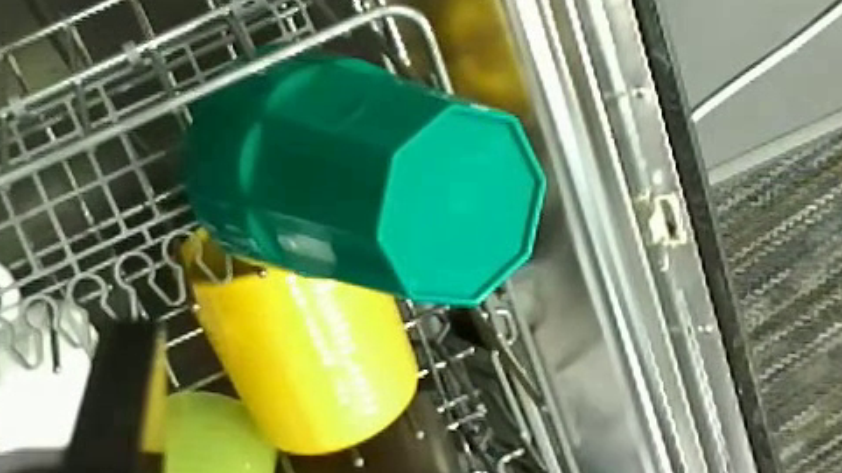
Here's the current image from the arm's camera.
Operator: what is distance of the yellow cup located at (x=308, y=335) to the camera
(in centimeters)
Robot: Around 55.2cm.
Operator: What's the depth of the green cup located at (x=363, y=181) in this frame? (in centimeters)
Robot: 40.5cm from the camera.
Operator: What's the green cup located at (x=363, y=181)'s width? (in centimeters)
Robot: Around 7.2cm across.
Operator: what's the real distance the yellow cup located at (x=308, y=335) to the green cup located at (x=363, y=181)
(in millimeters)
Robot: roughly 159mm
